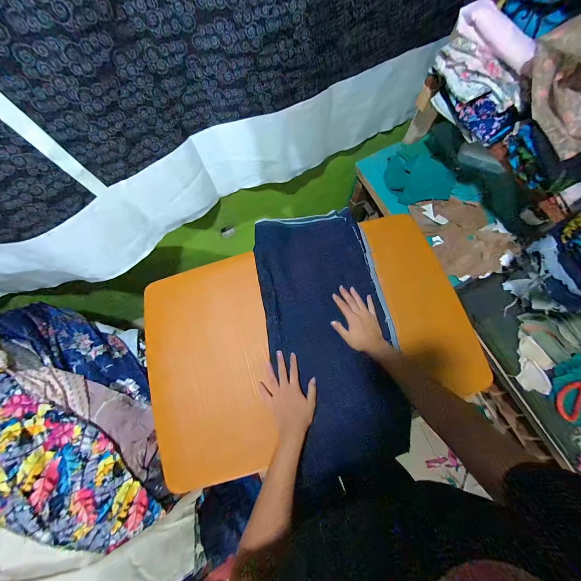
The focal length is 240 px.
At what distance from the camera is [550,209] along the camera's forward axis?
0.497 metres

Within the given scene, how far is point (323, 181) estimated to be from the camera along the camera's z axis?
1.109 meters

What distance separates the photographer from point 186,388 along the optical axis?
63.5cm

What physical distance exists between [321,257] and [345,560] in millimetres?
567

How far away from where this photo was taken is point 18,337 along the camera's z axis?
62.4 centimetres

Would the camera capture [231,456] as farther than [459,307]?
Yes

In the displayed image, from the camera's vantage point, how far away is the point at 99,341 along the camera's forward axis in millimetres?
699

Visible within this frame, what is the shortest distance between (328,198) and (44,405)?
1.169 meters

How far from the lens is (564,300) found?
477 millimetres

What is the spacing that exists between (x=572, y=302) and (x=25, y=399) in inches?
44.72

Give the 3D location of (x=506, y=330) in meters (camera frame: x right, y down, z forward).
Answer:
(0.573, 0.106, 0.648)

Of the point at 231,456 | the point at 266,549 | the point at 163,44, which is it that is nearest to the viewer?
the point at 266,549

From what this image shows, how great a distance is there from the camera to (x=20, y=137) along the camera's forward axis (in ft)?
1.312

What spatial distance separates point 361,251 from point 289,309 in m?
0.230

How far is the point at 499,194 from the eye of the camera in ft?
2.584

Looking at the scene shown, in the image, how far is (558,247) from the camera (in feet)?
1.477

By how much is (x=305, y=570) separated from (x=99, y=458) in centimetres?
47.5

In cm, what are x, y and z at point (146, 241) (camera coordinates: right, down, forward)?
(-43.8, -14.8, 74.5)

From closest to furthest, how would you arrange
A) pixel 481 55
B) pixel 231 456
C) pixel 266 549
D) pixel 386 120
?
pixel 266 549 < pixel 481 55 < pixel 231 456 < pixel 386 120

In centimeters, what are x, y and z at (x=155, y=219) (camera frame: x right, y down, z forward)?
(-39.6, -20.7, 71.5)

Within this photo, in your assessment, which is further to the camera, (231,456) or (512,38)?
(231,456)

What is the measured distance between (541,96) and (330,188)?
0.763 meters

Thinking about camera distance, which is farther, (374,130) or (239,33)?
(374,130)
